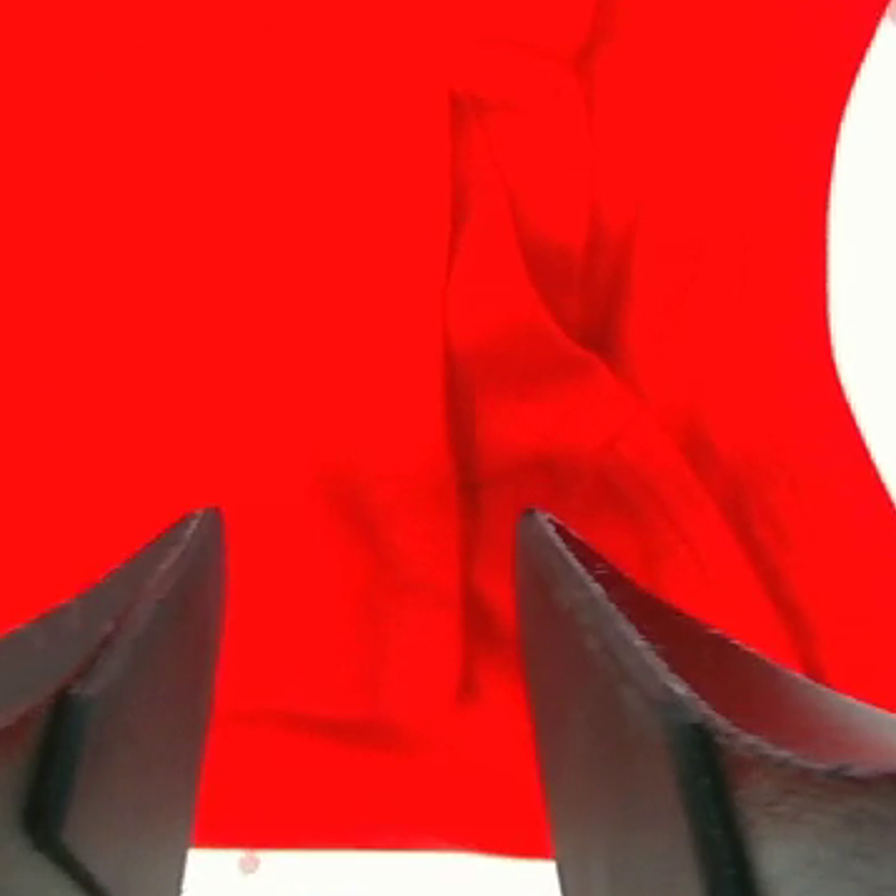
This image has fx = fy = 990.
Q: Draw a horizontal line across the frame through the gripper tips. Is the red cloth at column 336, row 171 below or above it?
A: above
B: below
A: A
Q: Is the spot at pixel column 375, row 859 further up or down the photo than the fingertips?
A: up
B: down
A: B
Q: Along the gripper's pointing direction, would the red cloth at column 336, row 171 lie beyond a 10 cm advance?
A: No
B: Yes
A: A
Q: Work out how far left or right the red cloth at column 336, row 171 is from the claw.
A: Left: 0.7 cm
